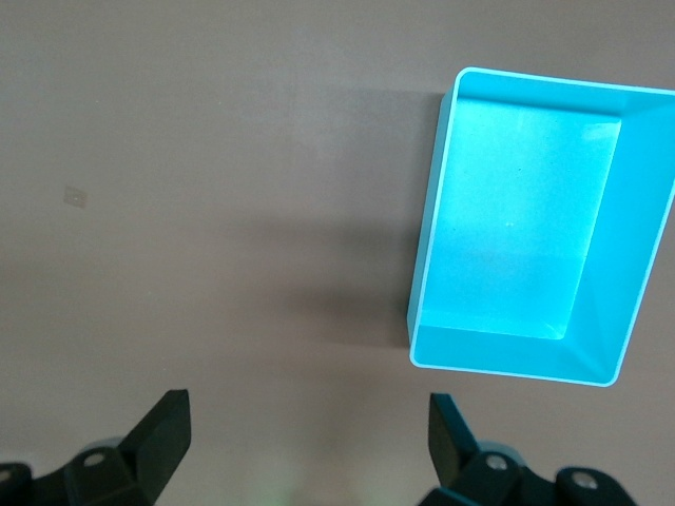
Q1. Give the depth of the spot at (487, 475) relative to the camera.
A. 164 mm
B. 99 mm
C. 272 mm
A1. B. 99 mm

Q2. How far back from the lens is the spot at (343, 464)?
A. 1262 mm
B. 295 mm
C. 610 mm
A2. C. 610 mm

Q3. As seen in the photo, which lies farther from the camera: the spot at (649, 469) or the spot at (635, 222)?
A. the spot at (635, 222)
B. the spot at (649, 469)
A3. B. the spot at (649, 469)

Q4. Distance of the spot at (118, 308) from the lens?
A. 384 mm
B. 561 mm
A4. B. 561 mm

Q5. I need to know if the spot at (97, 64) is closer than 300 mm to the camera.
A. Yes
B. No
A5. B. No

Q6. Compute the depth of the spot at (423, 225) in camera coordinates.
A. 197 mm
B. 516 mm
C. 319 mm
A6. B. 516 mm

